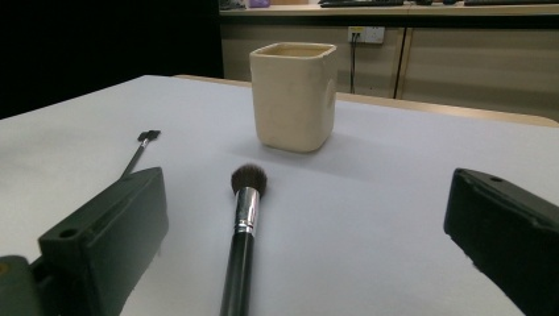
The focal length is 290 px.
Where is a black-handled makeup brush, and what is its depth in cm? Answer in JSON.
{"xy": [249, 179], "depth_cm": 25.2}
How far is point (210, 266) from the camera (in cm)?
20.2
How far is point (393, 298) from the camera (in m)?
0.17
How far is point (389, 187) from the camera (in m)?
0.27
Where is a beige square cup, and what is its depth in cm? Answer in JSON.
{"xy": [294, 69], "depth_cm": 27.9}
